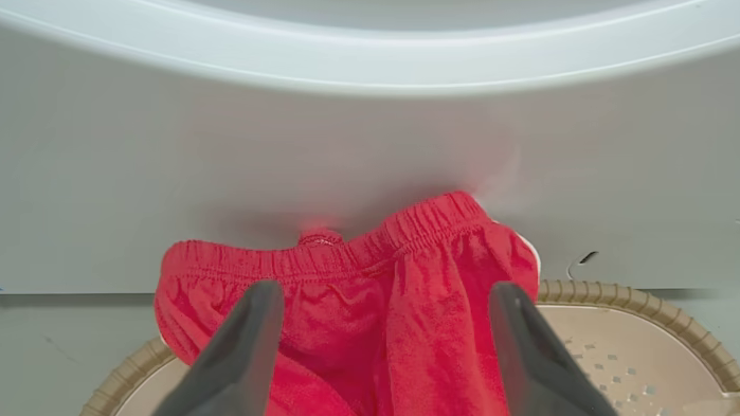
Input: How far away does the surface at <52, 411> sit from the point where this was shot? In centimetres, please. Number only.
Output: 31.2
Input: How far away does the surface at <471, 228> sit from the point where this was shot? In centimetres, please. Number only.
Output: 18.1
Input: How far away does the surface at <181, 165> sit from the point where this was shot? In centimetres, please. Number only.
Output: 20.0
